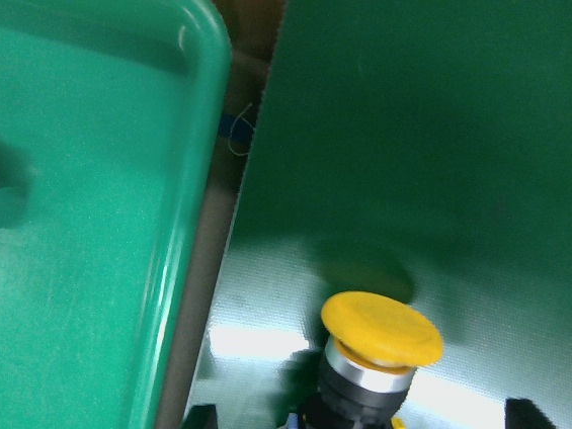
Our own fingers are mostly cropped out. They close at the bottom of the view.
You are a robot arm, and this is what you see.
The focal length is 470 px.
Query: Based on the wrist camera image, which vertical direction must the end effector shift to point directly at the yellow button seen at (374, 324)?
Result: For the jaws to point directly at the yellow button seen at (374, 324), the camera frame direction is up.
